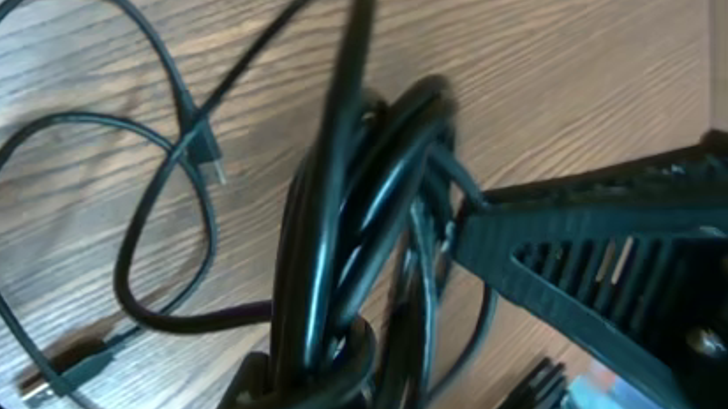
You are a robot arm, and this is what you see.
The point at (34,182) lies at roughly 23.4 centimeters from the camera.
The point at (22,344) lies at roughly 23.9 centimeters from the camera.
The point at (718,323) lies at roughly 14.4 centimeters from the camera.
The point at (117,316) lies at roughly 26.9 centimeters from the camera.
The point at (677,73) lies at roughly 66.6 centimeters from the camera.
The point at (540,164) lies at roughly 50.5 centimeters from the camera.
